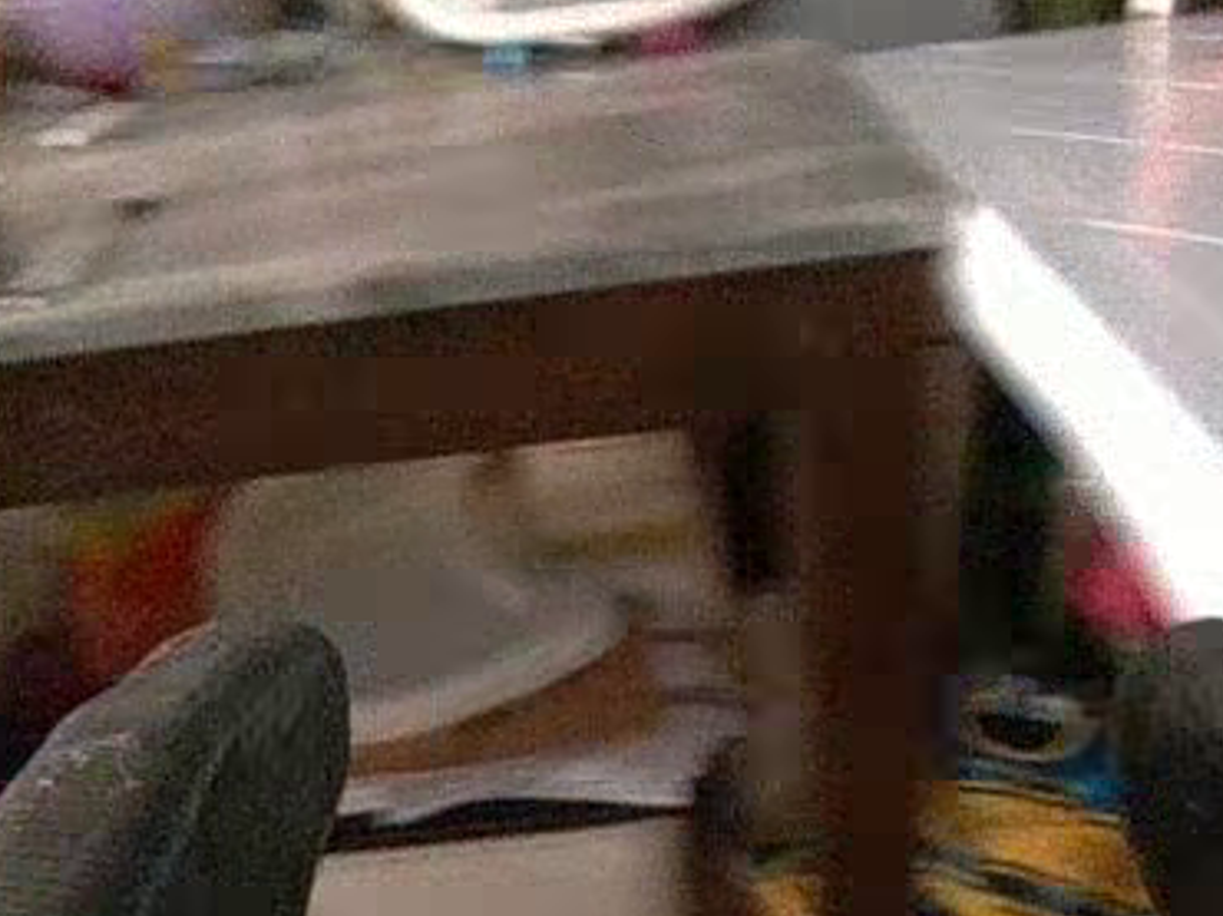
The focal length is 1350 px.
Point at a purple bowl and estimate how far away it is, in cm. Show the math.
Position in the image: (87, 24)
Edges: (11, 24), (219, 24)
Span in pixels = 219 − 11 = 208 px
Actual span ≈ 13.4 cm
Depth = focal length × actual span / span in pixels = 1350 × 13.4 / 208 = 87.0 cm
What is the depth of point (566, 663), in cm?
96.7
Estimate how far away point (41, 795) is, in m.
0.07
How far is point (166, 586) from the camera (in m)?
1.08
